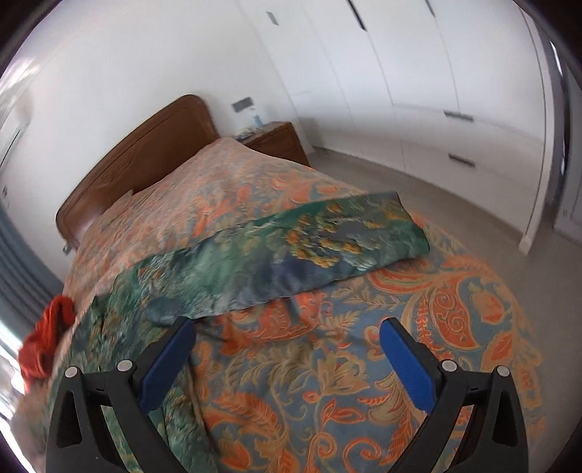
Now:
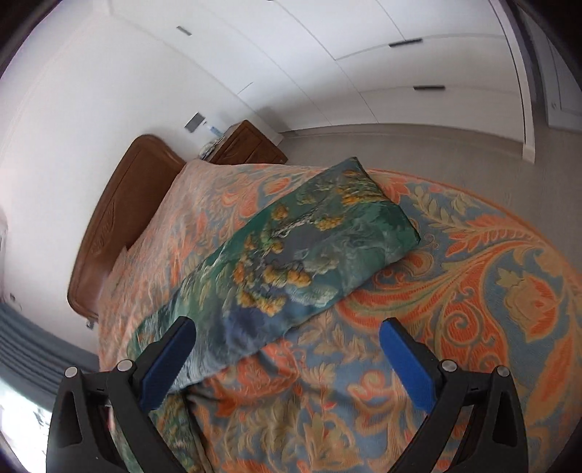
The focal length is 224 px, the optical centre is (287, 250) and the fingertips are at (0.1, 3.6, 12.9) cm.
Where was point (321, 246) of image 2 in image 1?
[370, 234]
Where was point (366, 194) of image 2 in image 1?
[403, 216]
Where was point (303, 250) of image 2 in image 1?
[355, 234]
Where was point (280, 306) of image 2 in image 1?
[333, 262]
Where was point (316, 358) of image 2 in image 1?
[344, 307]
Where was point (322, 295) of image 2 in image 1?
[365, 262]
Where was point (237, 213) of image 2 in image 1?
[287, 197]
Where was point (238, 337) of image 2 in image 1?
[287, 279]
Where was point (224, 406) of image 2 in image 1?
[229, 346]
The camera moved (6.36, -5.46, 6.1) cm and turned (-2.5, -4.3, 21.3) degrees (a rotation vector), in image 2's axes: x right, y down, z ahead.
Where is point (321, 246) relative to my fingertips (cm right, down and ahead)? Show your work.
Match in image 1: (370, 234)
Lens distortion: small
With the camera's turn undone = (370, 234) rotated by (2.5, 4.3, -21.3) degrees = (376, 190)
Parallax in y = 190 - 246 = -56 px
Pixels from centre = 190 - 250 = -60 px
Depth = (focal length · move down - pixels from centre · move ahead) / parallax = (224 · (-5.46) - (-60) · 6.1) / (-56) = (-1223.04 - (-366)) / (-56) = -857.04 / (-56) = 15.3 cm
Right of the camera = (x - centre x) · depth / focal length = (321 - 287) · 15.3 / 224 = 2.3 cm
Down from the camera = (y - centre y) · depth / focal length = (246 - 250) · 15.3 / 224 = -0.3 cm
Offset = (right, down, depth) - fingertips = (2.3, -0.3, 15.3) - (0.1, 3.6, 12.9) = (2.2, -3.9, 2.4) cm
Would closing now pinch that exact spot? no
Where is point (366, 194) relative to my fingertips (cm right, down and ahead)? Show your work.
Match in image 1: (403, 216)
Lens distortion: too large to triangulate
Depth ≈ 15.4 cm
Right of the camera ≈ 5.9 cm
Down from the camera ≈ -4.2 cm
Offset = (right, down, depth) - fingertips = (5.9, -4.2, 15.4) - (0.1, 3.6, 12.9) = (5.8, -7.8, 2.5) cm
Would closing now pinch that exact spot? no
